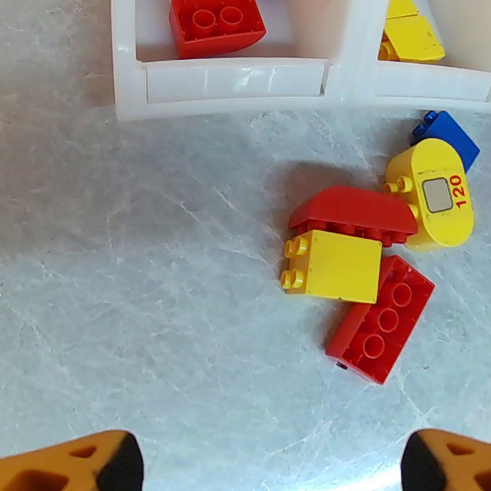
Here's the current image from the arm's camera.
What sign is the red oblong plastic brick at [368, 344]'s horizontal offset from centre if leftward counts as positive, positive or negative? Return JSON.
Answer:
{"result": "negative"}
If an object at the centre and the dark blue lego at [441, 126] were listed from right to left, would the dark blue lego at [441, 126] be listed before or after the centre object? Return JSON.
Answer:
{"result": "before"}
